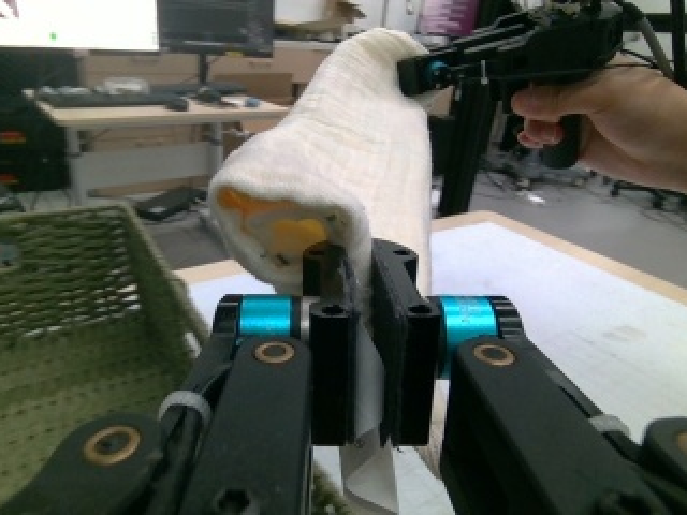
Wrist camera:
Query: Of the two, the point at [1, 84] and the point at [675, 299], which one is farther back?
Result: I'd go with the point at [1, 84].
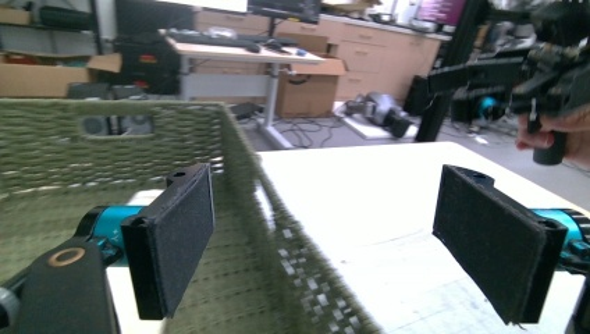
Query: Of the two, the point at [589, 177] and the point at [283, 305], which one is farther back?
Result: I'd go with the point at [589, 177].
